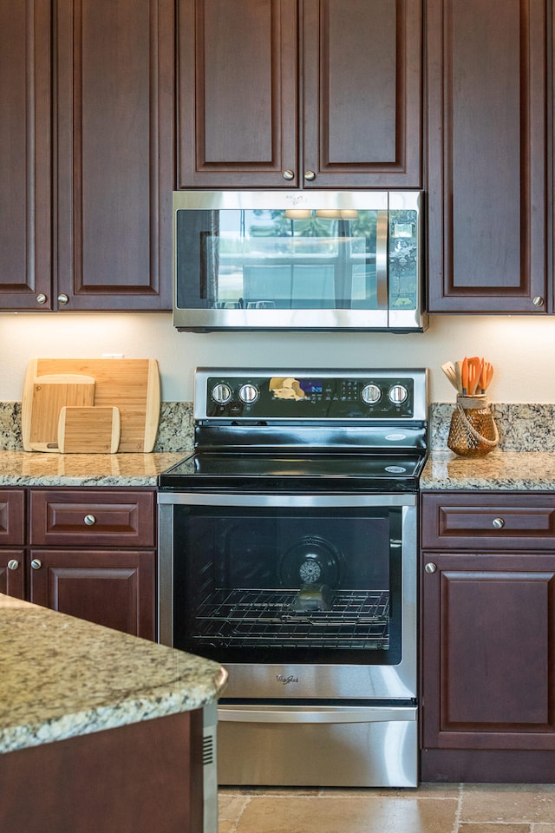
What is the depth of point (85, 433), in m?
3.180
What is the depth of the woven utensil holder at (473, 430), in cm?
295.9
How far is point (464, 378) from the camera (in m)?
2.977
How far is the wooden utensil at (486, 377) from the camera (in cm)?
299.6
